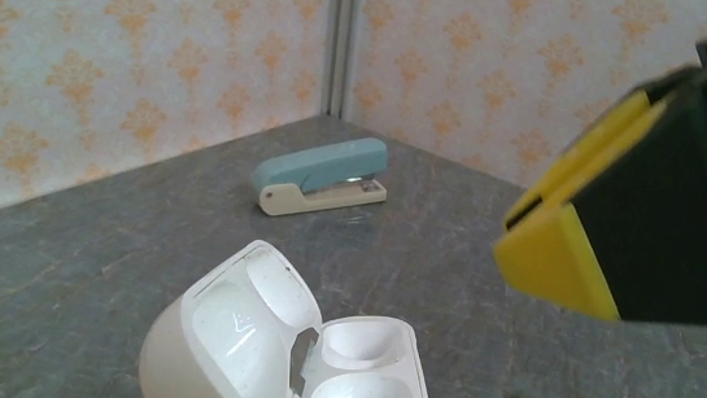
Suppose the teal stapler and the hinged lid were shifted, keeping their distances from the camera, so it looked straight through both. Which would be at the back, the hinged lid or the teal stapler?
the teal stapler
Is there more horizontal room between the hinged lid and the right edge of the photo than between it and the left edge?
yes
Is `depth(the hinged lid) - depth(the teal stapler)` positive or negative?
negative
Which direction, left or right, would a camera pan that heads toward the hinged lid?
left
